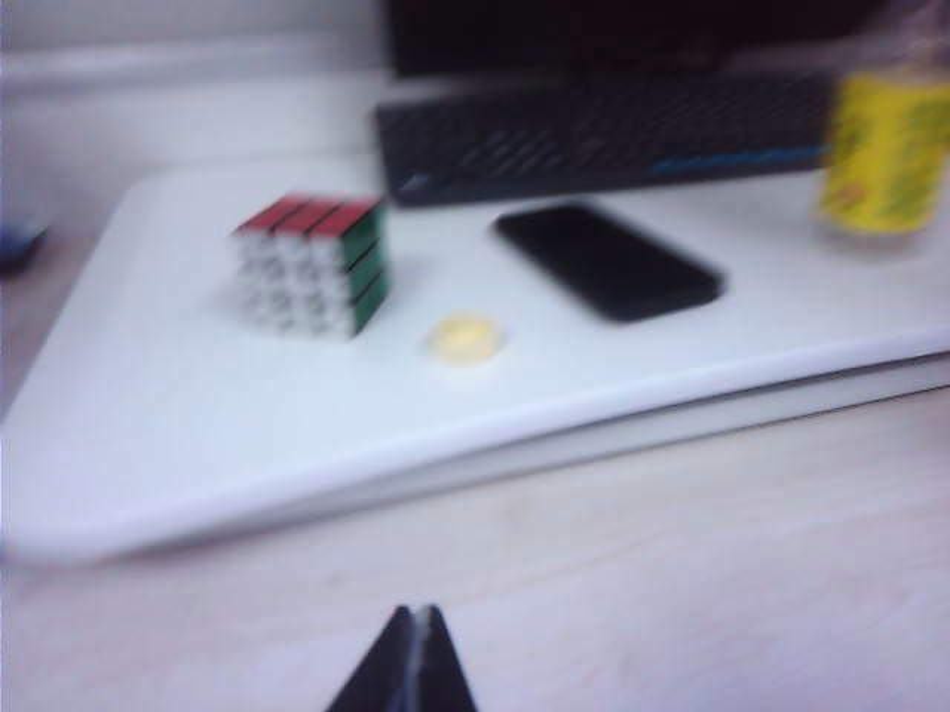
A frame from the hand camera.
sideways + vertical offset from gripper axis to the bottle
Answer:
22.8cm right, 0.6cm up
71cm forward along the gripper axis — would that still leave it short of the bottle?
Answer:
no
